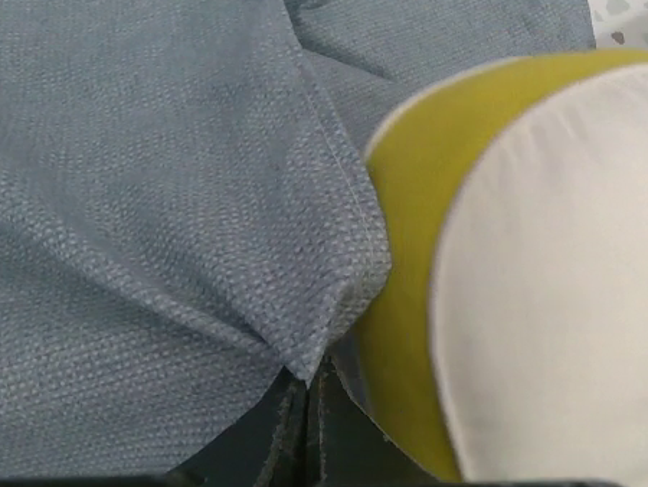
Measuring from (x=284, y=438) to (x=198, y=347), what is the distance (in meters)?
0.07

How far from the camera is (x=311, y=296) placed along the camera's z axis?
0.13m

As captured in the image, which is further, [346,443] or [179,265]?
[179,265]

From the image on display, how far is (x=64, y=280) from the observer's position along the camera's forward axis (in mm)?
159

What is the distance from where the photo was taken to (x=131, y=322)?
0.509ft

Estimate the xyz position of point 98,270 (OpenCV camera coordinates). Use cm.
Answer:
(-6.1, 0.7, 15.4)

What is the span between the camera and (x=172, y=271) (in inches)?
6.04

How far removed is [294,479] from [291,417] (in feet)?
0.09

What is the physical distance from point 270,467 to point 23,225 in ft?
0.38

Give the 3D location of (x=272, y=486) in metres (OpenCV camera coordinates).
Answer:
(-0.006, 0.031, 0.070)

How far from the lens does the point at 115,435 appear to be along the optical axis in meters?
0.15

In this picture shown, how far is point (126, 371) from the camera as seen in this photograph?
0.15 metres

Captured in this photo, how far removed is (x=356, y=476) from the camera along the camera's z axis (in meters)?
0.07

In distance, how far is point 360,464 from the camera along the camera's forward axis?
0.08 meters

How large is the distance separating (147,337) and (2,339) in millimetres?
39

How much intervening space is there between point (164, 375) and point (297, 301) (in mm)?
49

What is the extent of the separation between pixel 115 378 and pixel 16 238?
0.161ft

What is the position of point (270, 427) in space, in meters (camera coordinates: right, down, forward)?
(-0.009, 0.031, 0.093)

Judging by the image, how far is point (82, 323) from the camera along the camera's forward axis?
6.11 inches
